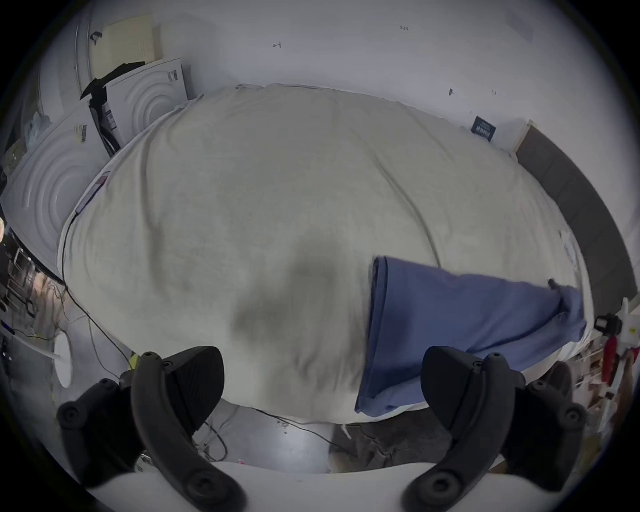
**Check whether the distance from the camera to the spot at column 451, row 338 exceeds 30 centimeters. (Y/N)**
N

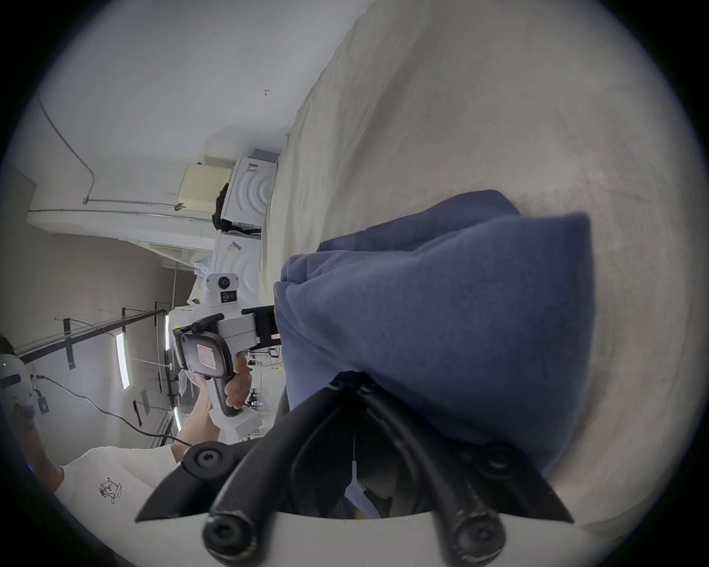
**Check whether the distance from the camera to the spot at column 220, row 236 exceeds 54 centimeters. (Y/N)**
Y

